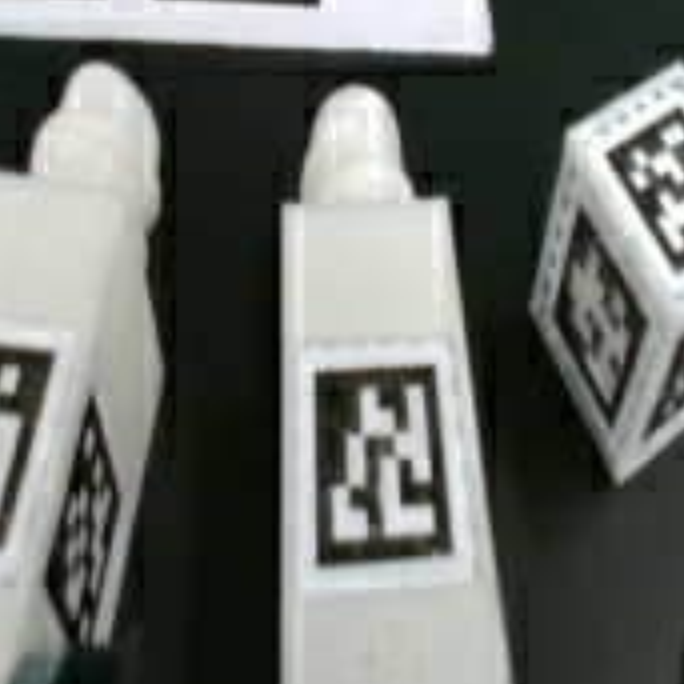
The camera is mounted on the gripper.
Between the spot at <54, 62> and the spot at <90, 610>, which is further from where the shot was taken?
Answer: spot at <54, 62>
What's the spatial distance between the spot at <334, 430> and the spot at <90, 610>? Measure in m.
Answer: 0.044
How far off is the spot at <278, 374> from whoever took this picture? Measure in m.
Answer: 0.137
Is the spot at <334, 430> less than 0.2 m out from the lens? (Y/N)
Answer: Y
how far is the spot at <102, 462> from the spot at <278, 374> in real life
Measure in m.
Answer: 0.041
